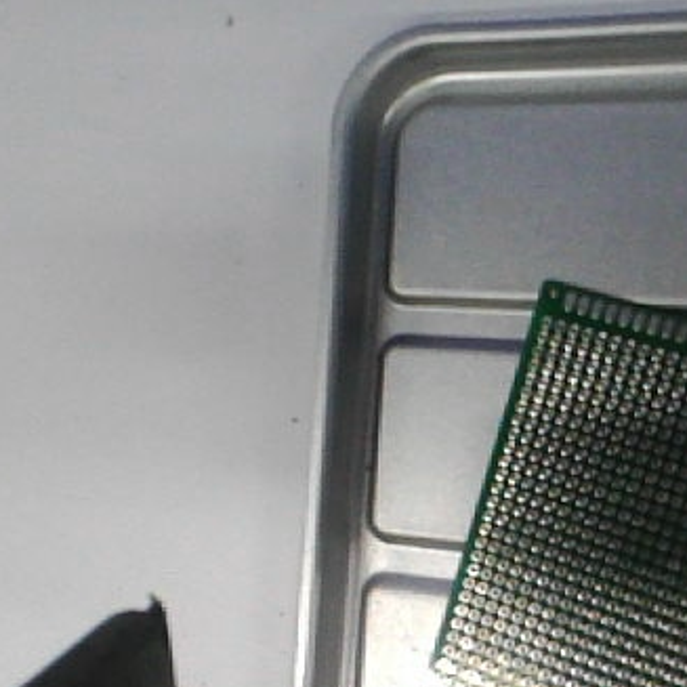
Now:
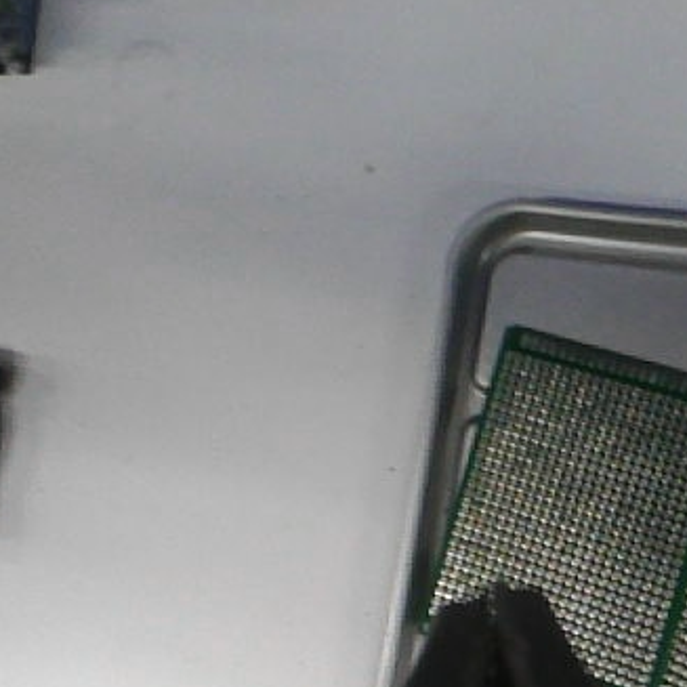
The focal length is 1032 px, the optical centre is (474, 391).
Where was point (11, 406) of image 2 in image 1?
out of view
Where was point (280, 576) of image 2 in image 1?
[169, 575]
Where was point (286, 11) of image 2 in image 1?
out of view
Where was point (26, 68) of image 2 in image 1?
out of view
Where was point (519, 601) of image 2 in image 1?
on the gripper
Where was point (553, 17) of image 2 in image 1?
out of view
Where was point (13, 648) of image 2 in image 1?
out of view
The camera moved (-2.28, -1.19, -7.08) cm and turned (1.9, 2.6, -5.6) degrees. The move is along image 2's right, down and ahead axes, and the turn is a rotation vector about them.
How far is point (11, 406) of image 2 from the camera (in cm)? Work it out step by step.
In image 1: out of view, so can't triangulate
Depth by eye ≈ 30.1 cm
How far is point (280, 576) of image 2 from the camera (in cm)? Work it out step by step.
In image 1: (169, 575)
Lens distortion: small
Without the rotation = (169, 575) rotated by (-1.9, -2.6, 5.6) degrees = (97, 580)
Shift in x = 97 - 280 = -183 px
Pixels from centre = 97 - 474 = -377 px
Depth = (focal length · move right - pixels from centre · move ahead) / shift = (1032 · (-2.28) - (-377) · (-7.08)) / (-183) = (-2352.96 - 2669.16) / (-183) = -5022.12 / (-183) = 27.4 cm
